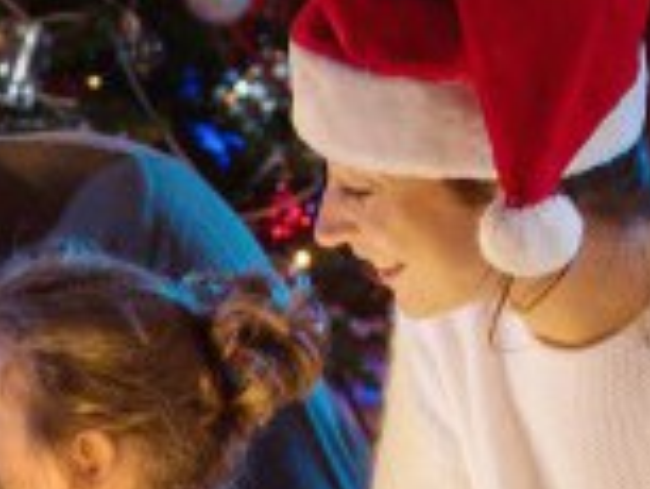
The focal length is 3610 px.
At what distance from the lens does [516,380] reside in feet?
8.67

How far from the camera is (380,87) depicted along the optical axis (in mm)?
2540

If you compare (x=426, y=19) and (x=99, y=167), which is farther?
(x=99, y=167)

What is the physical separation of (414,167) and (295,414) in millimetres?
677

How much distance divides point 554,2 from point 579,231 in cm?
16

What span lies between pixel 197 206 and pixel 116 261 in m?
0.38

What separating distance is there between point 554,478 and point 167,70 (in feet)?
6.74

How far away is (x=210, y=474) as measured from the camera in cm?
278

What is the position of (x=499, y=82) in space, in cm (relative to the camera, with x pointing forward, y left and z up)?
(246, -12, 11)

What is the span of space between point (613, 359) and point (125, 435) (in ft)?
1.29

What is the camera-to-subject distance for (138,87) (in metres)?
4.44

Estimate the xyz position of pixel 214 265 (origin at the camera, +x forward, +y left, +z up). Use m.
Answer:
(3.19, 0.10, -0.02)

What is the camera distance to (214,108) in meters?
4.55

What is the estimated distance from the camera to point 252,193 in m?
4.53

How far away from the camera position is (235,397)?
2774 millimetres

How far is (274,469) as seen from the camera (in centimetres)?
315

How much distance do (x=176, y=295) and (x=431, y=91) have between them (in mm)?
361

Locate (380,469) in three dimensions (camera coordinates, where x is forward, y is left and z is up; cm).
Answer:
(276, -4, -17)

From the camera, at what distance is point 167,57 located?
15.1 ft
